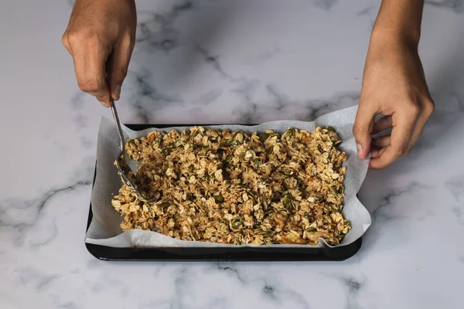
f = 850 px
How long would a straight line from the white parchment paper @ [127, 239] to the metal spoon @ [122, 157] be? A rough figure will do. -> 0.10 meters
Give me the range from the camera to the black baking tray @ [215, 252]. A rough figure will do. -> 0.84 meters
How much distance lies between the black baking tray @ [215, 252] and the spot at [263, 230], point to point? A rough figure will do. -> 0.05 meters
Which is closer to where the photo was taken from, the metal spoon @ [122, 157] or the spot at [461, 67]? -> the metal spoon @ [122, 157]
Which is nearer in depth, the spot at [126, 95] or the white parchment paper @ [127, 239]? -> the white parchment paper @ [127, 239]
